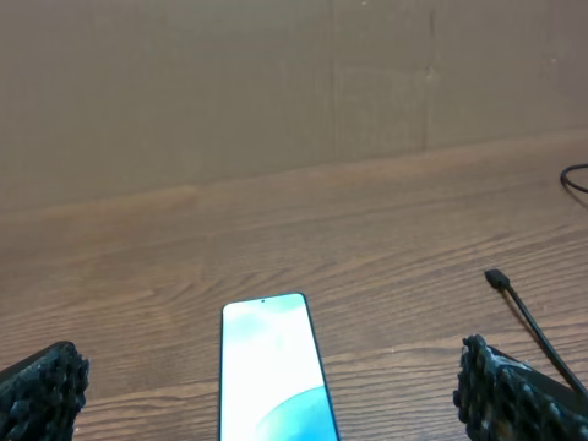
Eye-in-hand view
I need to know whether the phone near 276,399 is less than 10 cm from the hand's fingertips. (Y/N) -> N.
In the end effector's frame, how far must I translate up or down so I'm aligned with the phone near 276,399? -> 15.3 cm down.
